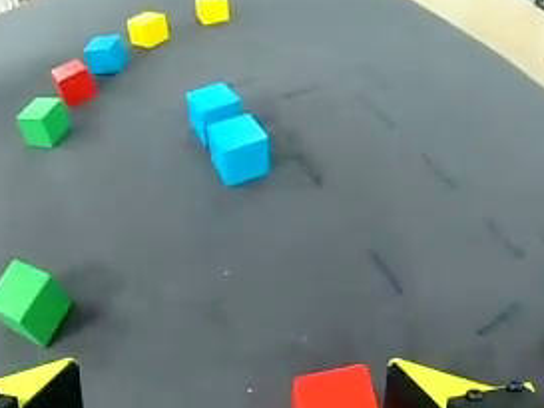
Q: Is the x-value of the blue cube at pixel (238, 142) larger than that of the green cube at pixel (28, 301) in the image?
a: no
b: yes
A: b
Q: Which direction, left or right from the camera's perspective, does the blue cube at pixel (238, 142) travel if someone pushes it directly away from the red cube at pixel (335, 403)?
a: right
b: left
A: b
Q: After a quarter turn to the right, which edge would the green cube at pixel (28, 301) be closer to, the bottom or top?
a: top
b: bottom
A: a
